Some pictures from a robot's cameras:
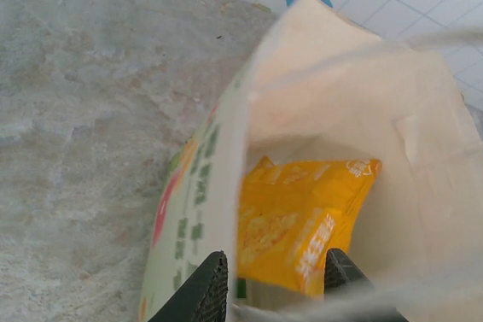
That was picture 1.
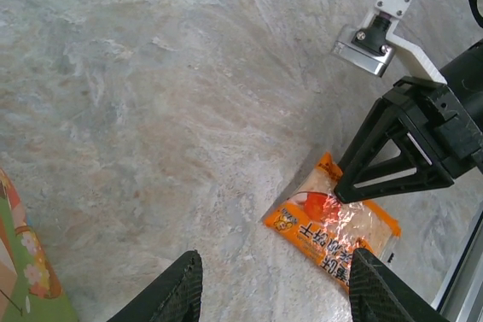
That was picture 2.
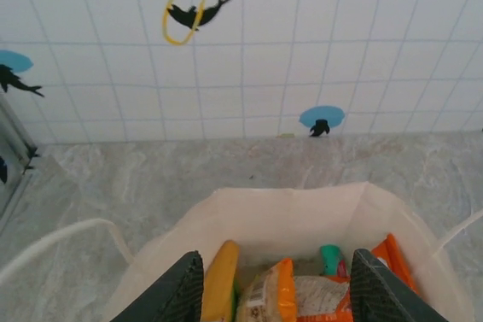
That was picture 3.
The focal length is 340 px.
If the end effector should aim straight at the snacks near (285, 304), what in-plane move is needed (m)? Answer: 0.009 m right, 0.140 m down
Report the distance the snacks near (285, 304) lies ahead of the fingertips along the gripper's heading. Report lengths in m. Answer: about 0.097 m
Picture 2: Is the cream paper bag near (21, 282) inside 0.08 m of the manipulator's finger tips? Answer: no
